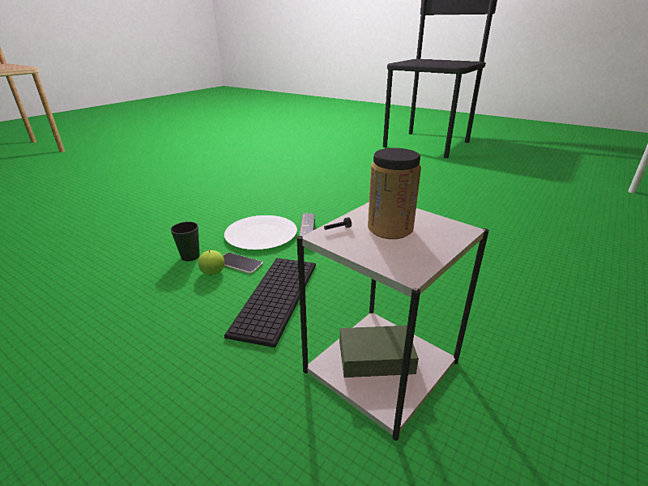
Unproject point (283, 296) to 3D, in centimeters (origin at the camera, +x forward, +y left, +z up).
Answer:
(103.9, 10.8, -14.6)

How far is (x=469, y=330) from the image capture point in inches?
37.19

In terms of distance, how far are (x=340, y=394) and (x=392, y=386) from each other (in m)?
0.107

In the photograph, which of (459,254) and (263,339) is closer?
(459,254)

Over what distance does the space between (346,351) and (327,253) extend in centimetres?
27.0

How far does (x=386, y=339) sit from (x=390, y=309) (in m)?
0.190

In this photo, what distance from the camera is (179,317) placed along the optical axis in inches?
39.09

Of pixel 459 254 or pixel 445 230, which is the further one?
pixel 445 230

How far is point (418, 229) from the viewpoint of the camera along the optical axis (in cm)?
69.4

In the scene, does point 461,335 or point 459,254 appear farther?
point 461,335

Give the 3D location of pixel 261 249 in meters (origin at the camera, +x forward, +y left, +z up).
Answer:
(1.262, 0.206, -0.020)

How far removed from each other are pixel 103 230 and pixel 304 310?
1.040 meters

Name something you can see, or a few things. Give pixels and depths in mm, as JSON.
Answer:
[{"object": "phone", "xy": [241, 263], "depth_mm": 1200}, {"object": "jar", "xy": [394, 192], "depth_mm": 614}, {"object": "box", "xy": [374, 351], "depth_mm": 804}, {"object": "plate", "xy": [260, 232], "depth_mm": 1389}]

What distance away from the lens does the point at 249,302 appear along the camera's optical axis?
101.9 centimetres

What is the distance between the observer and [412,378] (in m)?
0.801

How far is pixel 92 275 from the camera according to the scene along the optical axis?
1161 mm

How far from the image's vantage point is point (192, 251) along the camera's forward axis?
3.978 ft

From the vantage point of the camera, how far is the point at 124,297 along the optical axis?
1.068 m
